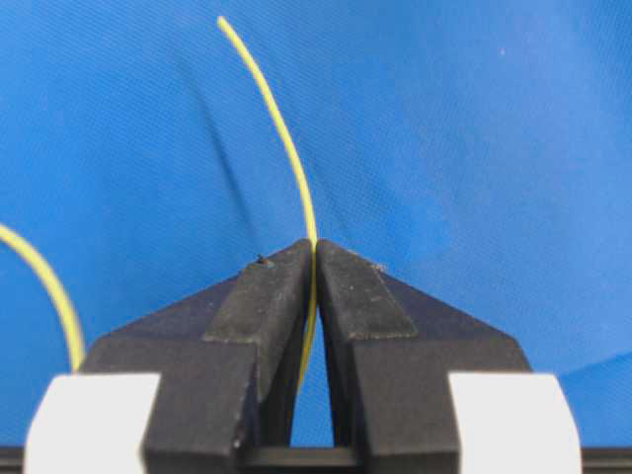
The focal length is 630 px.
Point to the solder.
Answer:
(285, 137)

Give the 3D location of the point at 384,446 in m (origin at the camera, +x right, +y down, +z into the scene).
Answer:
(0.008, 0.021, 0.062)

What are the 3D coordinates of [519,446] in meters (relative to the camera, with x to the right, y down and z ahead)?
(0.021, 0.021, 0.062)

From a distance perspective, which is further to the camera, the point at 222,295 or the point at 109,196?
the point at 109,196

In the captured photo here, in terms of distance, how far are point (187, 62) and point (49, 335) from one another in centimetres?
9.4

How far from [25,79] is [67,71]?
0.013 metres

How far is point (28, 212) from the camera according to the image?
189 mm

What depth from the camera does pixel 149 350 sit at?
75 millimetres

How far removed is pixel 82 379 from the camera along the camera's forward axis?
70 mm

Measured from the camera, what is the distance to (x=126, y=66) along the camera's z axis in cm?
19.6

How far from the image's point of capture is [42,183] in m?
0.190

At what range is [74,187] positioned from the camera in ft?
0.627

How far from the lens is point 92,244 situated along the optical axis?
0.625 ft

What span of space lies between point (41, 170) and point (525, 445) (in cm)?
16.8

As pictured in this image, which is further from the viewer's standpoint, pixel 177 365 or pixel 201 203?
pixel 201 203

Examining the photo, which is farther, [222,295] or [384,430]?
[222,295]

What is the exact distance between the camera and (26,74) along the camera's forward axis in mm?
192
